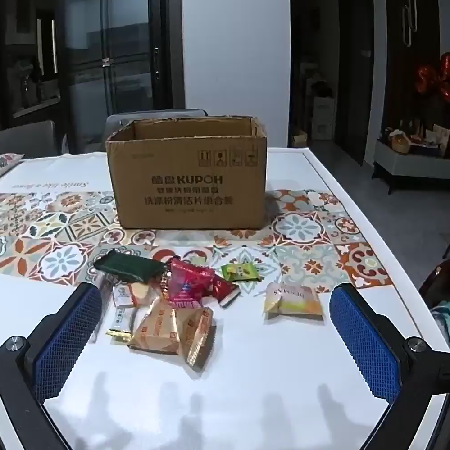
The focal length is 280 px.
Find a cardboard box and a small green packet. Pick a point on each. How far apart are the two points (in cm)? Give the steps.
Cardboard box: at (183, 173), depth ≈ 39.1 cm
Small green packet: at (235, 272), depth ≈ 33.3 cm
Offset in the image plane ≈ 14.5 cm
Depth offset = 39.1 − 33.3 = 5.8 cm
Total distance = √(offset in the image plane² + depth offset²) = √(14.5² + 5.8²) = 15.6 cm
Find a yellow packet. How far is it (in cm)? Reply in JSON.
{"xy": [285, 299], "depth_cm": 27.5}
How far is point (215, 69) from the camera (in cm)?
141.2
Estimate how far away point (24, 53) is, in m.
2.261
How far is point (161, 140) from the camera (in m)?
0.368
